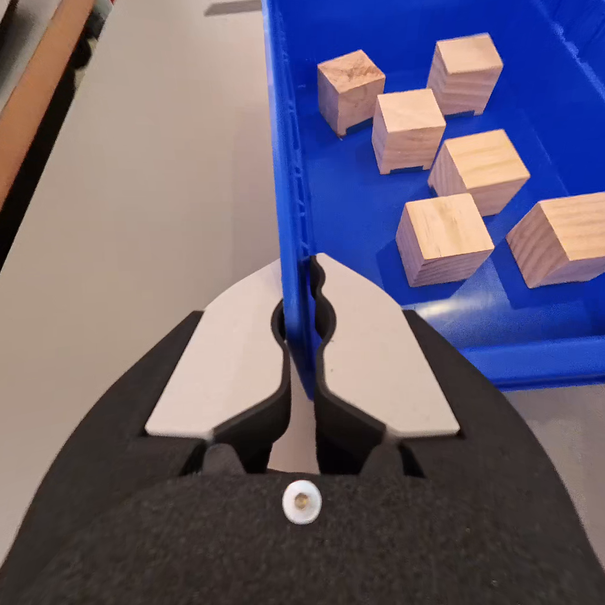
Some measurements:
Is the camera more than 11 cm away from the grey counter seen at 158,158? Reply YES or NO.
YES.

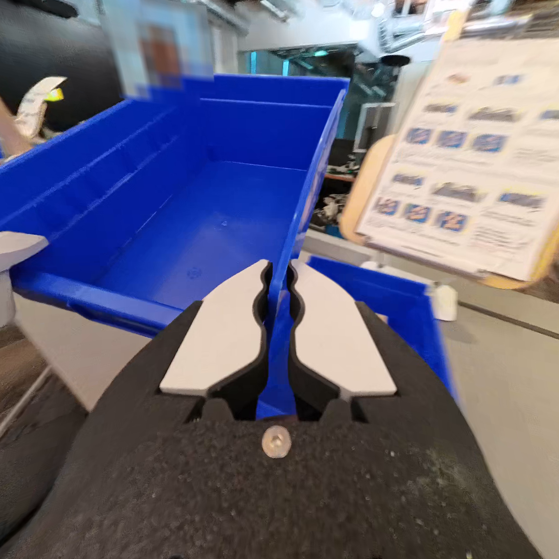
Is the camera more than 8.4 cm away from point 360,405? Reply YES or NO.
NO.

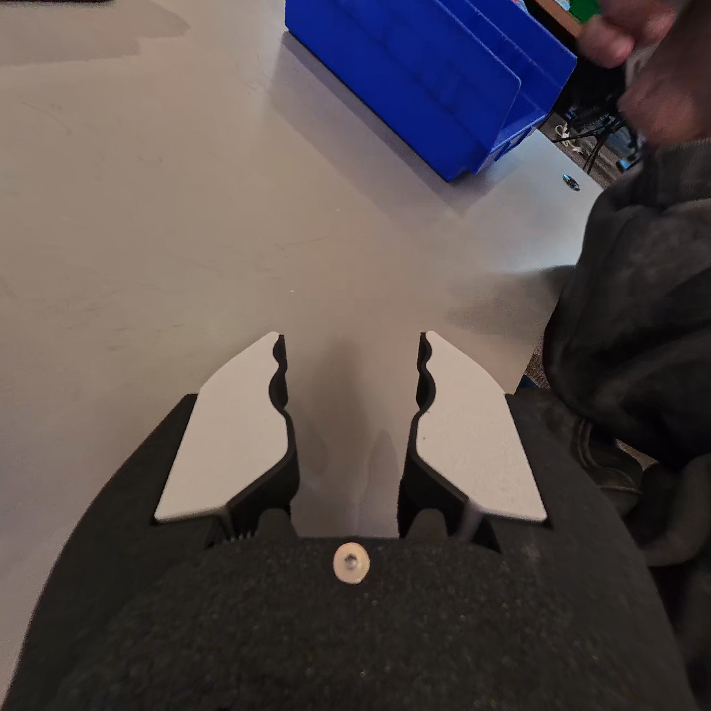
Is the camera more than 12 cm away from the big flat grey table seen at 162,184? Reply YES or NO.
YES.

